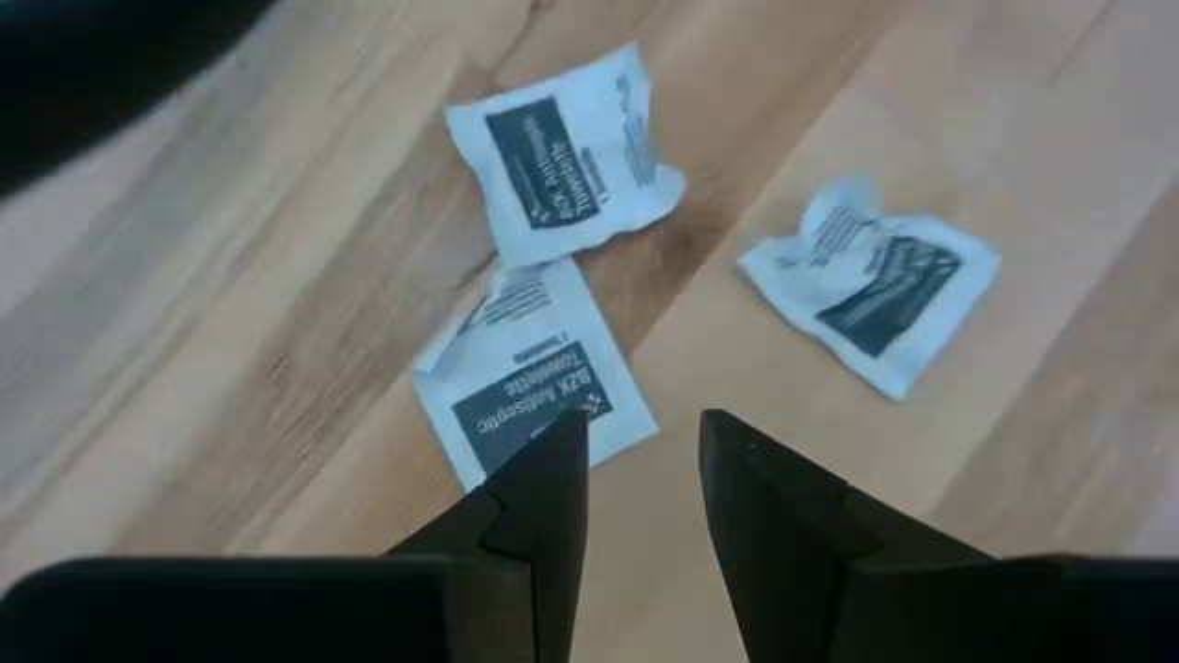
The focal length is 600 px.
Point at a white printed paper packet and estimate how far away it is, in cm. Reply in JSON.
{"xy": [522, 361], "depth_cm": 15.0}
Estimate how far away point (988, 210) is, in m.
0.161
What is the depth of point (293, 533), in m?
0.149
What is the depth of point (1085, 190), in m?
0.163
